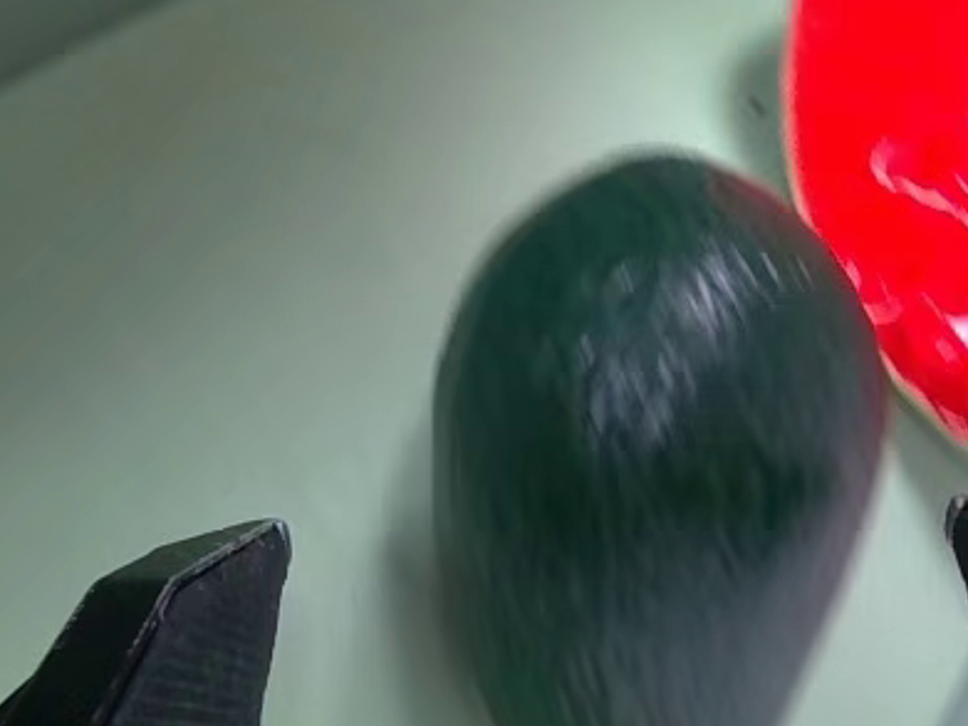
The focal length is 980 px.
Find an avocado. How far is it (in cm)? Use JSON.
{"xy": [652, 531], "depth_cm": 9.7}
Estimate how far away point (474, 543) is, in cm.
10.7
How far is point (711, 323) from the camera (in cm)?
9.7
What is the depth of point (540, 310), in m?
0.097
